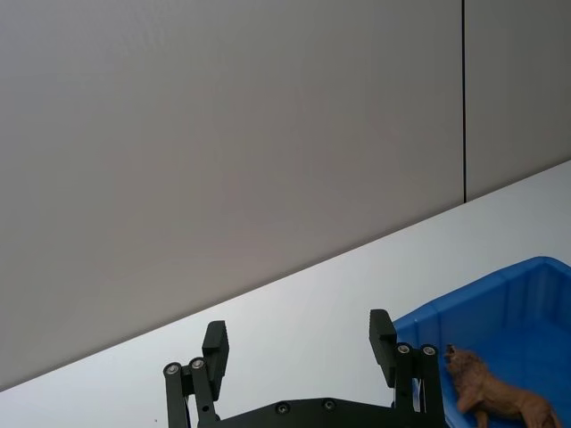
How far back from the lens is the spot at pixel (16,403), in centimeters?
37.7 centimeters
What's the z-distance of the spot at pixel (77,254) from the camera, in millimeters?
382 millimeters
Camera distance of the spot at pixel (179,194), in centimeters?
39.4 centimeters
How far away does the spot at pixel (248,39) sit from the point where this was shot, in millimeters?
355 millimeters
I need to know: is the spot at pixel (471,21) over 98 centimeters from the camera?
No
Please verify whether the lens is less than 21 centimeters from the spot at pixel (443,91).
No
